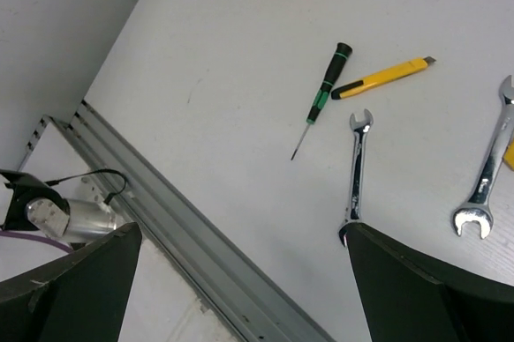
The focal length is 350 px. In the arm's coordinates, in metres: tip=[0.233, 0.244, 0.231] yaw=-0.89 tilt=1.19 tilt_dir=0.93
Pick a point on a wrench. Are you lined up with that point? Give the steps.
Wrench: pixel (473, 211)
Going straight down, the gripper lands at: (372, 254)
Offset right in the image: about 0.093 m
Offset up in the image: about 0.034 m
Image right, in the arm's axes = (cos(yaw), sin(yaw)) = (cos(-0.89), sin(-0.89)) = (0.629, -0.777)
Image up, in the arm's axes = (-sin(yaw), cos(yaw)) = (0.777, 0.629)
Move = offset right * image right + offset up * image up = 0.093 * (0.629, -0.777) + 0.034 * (0.777, 0.629) = (0.085, -0.051) m
Goal = tip + move = (0.233, 0.244) + (0.085, -0.051) = (0.318, 0.193) m
Distance to move = sqrt(0.085^2 + (-0.051)^2) = 0.099 m
Lined up (within 0.02 m)? 0.099 >= 0.02, so no
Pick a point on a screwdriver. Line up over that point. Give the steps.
Screwdriver: pixel (343, 50)
Going straight down, the gripper lands at: (372, 254)
Offset right in the image: about -0.004 m
Offset up in the image: about 0.231 m
Image right, in the arm's axes = (cos(yaw), sin(yaw)) = (cos(-0.89), sin(-0.89)) = (0.629, -0.777)
Image up, in the arm's axes = (-sin(yaw), cos(yaw)) = (0.777, 0.629)
Move = offset right * image right + offset up * image up = -0.004 * (0.629, -0.777) + 0.231 * (0.777, 0.629) = (0.177, 0.148) m
Goal = tip + move = (0.233, 0.244) + (0.177, 0.148) = (0.410, 0.392) m
Distance to move = sqrt(0.177^2 + 0.148^2) = 0.231 m
Lined up to begin with (within 0.02 m)? 0.231 >= 0.02, so no
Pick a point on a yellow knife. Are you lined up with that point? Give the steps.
Yellow knife: pixel (418, 63)
Going straight down, the gripper lands at: (372, 254)
Offset right in the image: about 0.069 m
Offset up in the image: about 0.191 m
Image right, in the arm's axes = (cos(yaw), sin(yaw)) = (cos(-0.89), sin(-0.89)) = (0.629, -0.777)
Image up, in the arm's axes = (-sin(yaw), cos(yaw)) = (0.777, 0.629)
Move = offset right * image right + offset up * image up = 0.069 * (0.629, -0.777) + 0.191 * (0.777, 0.629) = (0.192, 0.067) m
Goal = tip + move = (0.233, 0.244) + (0.192, 0.067) = (0.425, 0.311) m
Distance to move = sqrt(0.192^2 + 0.067^2) = 0.203 m
Lined up (within 0.02 m)? 0.203 >= 0.02, so no
